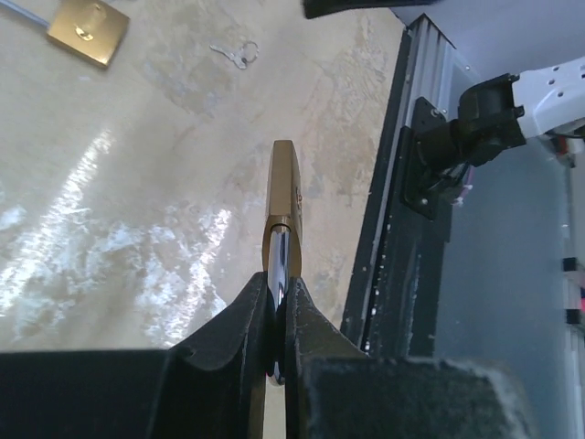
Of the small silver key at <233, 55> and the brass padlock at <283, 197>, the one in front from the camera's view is the brass padlock.
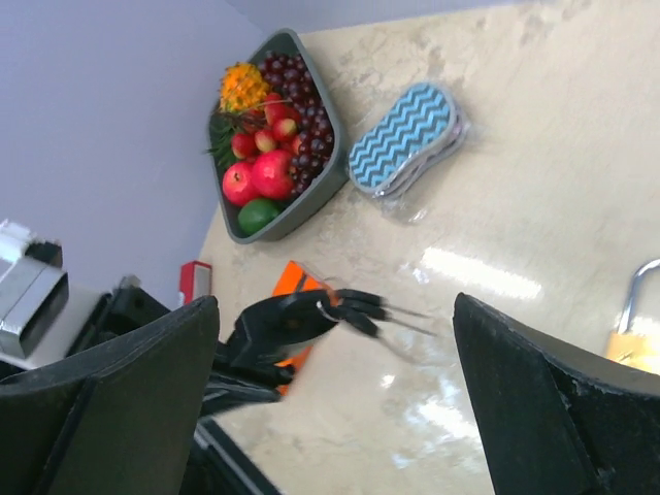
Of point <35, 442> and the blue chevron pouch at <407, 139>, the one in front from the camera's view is point <35, 442>.
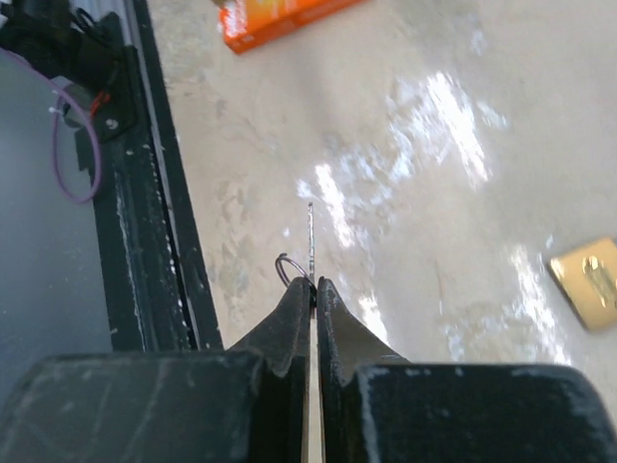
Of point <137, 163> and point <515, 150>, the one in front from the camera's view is point <515, 150>.
